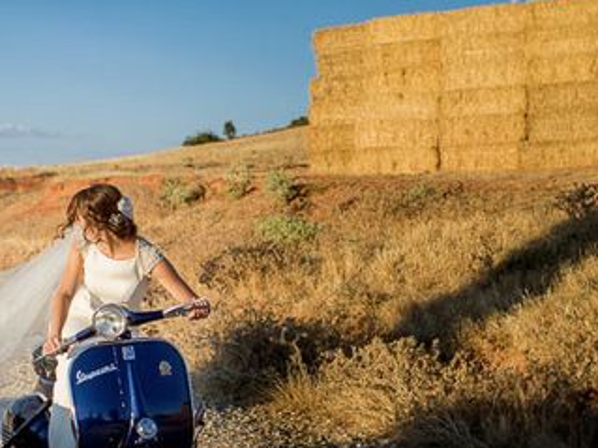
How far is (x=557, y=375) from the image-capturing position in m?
7.50

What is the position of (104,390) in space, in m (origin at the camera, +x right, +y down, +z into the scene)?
(-0.89, 0.77, 4.66)

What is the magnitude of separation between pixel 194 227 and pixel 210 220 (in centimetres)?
56

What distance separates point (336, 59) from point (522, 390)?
19226 millimetres

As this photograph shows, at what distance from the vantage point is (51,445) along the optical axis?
4887 mm

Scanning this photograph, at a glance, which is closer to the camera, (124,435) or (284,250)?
(124,435)

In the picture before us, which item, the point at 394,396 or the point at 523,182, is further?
the point at 523,182

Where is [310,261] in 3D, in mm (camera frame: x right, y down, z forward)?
(141, 478, 13024)

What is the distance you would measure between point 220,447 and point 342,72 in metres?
19.3

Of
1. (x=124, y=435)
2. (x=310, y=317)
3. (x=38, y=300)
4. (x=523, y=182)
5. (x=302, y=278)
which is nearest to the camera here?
(x=124, y=435)

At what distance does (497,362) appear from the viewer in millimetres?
8488

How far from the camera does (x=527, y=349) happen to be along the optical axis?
8.25 meters

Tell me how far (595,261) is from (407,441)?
416 centimetres

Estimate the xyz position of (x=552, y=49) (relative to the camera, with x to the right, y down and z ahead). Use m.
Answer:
(5.48, -3.77, 22.52)

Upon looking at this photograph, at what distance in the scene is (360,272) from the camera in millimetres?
11779

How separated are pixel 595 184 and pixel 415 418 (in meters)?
8.92

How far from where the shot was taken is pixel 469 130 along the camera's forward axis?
23.4 metres

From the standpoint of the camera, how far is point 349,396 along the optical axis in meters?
7.63

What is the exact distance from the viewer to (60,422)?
4830 mm

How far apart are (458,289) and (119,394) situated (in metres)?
6.68

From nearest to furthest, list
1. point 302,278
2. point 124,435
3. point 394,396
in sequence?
point 124,435
point 394,396
point 302,278

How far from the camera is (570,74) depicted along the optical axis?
22.4m

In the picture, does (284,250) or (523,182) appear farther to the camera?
(523,182)
